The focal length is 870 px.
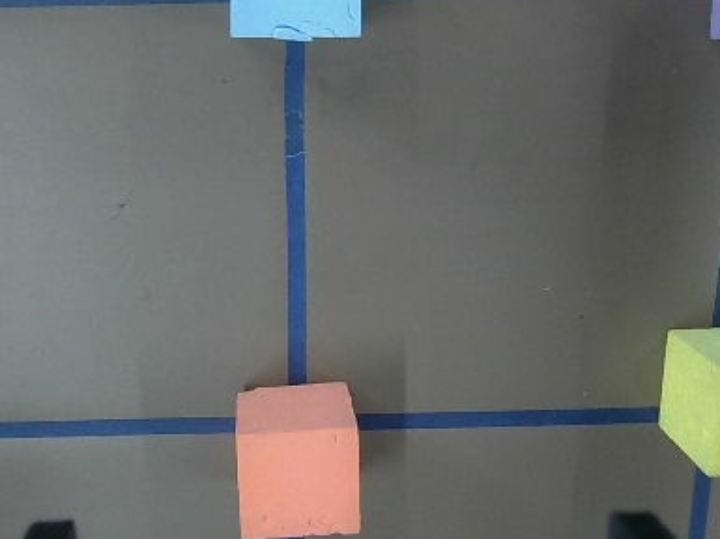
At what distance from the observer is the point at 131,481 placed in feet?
1.635

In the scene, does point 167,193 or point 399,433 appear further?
point 399,433

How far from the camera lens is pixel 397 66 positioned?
449 millimetres

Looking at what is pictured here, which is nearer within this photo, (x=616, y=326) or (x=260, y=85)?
(x=260, y=85)

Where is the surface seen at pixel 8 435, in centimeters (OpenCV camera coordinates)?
(-19.9, 9.4, 48.3)

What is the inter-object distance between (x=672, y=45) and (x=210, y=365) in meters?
0.298

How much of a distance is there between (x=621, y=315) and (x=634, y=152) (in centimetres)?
9.1

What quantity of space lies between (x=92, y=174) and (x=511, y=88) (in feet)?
0.736

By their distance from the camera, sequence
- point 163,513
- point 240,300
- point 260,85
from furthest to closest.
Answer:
point 163,513 > point 240,300 > point 260,85

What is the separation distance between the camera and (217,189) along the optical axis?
457mm

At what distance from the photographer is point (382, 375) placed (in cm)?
49.6

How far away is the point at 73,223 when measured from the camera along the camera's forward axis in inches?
17.85

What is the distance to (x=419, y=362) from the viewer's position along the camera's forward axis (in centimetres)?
49.6

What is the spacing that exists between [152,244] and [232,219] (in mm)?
46

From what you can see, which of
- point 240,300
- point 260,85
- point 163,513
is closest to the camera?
point 260,85

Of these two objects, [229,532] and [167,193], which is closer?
[167,193]

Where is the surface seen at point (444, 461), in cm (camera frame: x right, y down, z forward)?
(4.8, 11.0, 51.5)

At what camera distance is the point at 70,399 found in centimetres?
48.1

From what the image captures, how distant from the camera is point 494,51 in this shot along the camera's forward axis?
1.484 ft

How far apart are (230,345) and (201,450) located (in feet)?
0.216

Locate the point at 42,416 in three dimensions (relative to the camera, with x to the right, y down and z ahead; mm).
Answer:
(-179, 83, 482)

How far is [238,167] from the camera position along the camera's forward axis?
455 mm
